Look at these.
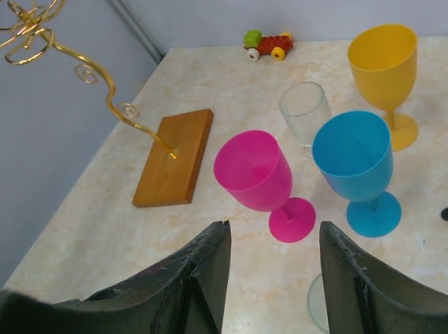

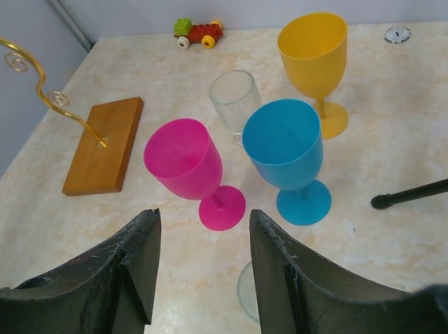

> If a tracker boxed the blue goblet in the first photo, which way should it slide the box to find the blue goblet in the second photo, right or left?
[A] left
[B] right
A
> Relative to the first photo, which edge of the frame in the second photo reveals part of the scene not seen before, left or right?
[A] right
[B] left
A
